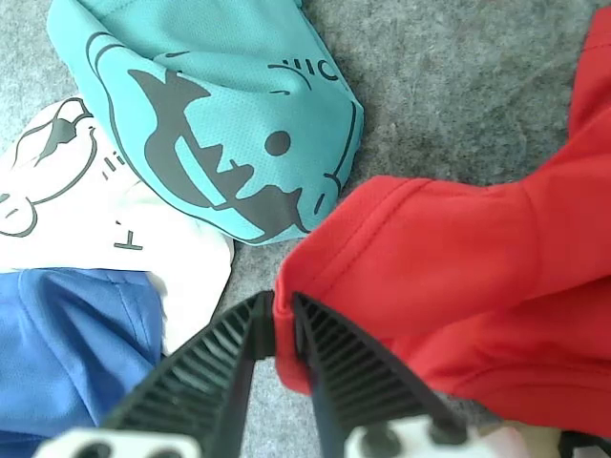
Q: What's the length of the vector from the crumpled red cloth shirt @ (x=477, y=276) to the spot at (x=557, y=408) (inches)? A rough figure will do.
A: 3 inches.
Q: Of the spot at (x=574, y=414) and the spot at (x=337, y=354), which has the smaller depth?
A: The spot at (x=337, y=354).
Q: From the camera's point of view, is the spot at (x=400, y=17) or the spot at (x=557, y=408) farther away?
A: The spot at (x=400, y=17).
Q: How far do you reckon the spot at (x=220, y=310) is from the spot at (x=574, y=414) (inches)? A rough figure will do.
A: 7 inches.
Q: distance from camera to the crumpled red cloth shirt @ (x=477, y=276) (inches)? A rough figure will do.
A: 6 inches.
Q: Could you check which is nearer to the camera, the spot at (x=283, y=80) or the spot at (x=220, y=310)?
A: The spot at (x=283, y=80).
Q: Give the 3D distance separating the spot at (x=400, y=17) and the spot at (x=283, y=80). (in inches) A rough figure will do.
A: 3 inches.
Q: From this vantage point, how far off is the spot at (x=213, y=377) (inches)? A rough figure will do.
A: 4 inches.
